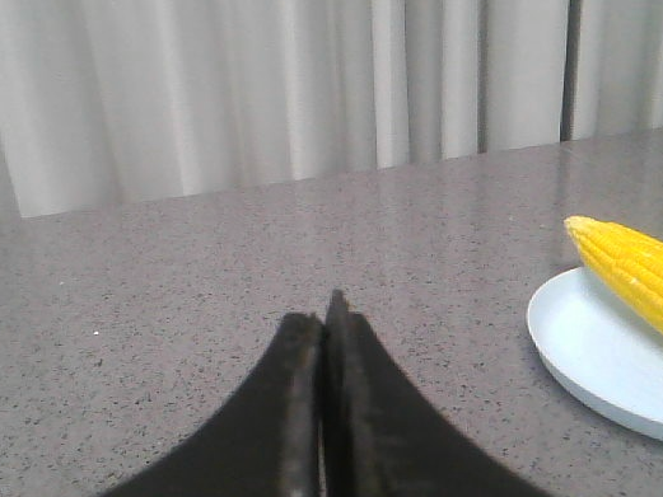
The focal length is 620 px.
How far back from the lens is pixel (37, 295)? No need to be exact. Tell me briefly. From the lens, pixel (37, 295) is about 54 cm away.
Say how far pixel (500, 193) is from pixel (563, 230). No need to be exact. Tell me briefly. Measured in 3D, the distance from pixel (500, 193) to pixel (563, 230) is 11 cm.
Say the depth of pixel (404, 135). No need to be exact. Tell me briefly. The z-distance from the camera to pixel (404, 135) is 77 cm.
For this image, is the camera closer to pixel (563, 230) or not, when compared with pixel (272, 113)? Yes
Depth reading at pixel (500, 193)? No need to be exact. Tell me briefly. The distance between the lens and pixel (500, 193) is 66 cm.
